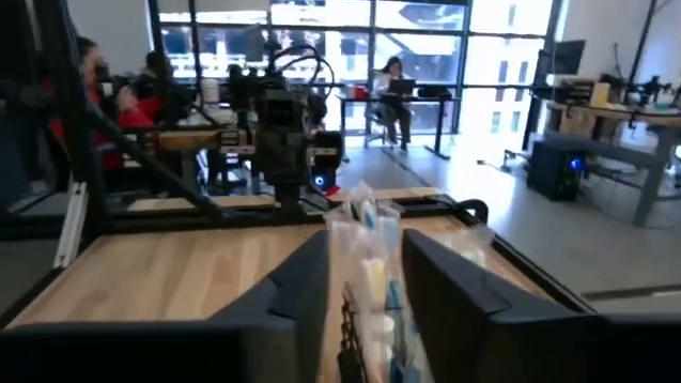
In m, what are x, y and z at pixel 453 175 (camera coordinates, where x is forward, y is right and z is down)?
(3.596, 1.168, -0.161)

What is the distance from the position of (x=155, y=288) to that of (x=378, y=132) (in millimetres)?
4288

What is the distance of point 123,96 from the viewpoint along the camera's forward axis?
1698 millimetres

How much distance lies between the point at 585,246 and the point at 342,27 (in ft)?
11.827

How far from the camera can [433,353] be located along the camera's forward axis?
85 mm

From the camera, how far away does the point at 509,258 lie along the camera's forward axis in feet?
1.967

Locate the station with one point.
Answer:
(368, 293)

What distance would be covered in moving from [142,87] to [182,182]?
4.659ft

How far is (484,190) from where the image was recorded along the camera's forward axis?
3237mm

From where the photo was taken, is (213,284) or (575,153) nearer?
(213,284)

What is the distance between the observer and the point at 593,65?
150.13 inches

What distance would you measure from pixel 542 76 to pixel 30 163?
510.3 cm

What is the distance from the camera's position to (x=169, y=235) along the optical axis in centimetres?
66.2

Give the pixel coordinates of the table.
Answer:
[427, 98]

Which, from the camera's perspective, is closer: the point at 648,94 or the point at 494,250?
the point at 494,250

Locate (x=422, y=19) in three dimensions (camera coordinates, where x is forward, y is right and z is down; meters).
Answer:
(4.564, 1.087, -2.269)

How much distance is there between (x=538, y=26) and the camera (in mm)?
4676

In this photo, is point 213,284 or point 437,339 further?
point 213,284

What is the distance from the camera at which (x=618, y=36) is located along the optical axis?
3793 millimetres
